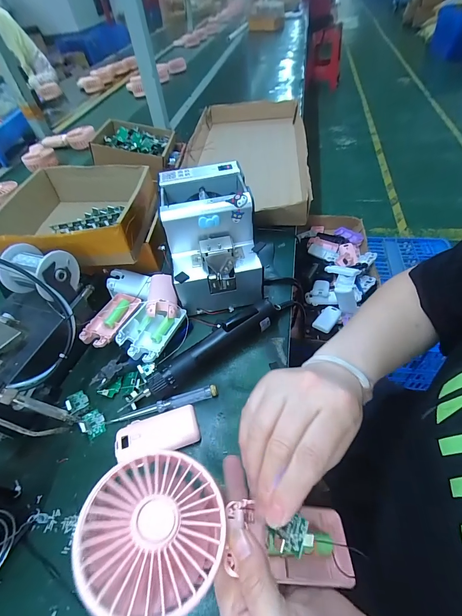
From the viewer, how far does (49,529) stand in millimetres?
294

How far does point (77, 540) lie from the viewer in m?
0.16

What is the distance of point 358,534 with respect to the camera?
0.30m

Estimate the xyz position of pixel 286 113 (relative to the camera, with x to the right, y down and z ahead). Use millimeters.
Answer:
(169, -594, 884)

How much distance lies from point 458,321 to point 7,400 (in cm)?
41.0

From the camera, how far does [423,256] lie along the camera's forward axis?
0.95 meters

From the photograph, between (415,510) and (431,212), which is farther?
(431,212)

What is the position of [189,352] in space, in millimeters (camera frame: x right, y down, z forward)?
(-53, 57, 374)

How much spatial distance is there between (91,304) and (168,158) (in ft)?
1.21

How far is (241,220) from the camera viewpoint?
394mm

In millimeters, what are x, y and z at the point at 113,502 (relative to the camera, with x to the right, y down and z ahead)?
(-73, 121, 179)

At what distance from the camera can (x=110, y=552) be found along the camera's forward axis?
0.16 metres

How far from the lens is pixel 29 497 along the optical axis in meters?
0.31

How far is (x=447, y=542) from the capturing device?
0.19m

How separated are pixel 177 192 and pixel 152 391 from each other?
11.34 inches

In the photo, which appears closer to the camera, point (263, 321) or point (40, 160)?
point (263, 321)

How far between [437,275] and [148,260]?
40.7cm

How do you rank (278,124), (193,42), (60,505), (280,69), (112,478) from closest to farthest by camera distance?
(112,478)
(60,505)
(278,124)
(280,69)
(193,42)

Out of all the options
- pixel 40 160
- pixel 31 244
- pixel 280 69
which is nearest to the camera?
pixel 31 244

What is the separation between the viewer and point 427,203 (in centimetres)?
180.9

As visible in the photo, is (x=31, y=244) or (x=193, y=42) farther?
(x=193, y=42)

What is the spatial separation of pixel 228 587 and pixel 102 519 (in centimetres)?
9.1

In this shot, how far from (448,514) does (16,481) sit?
40.5 centimetres
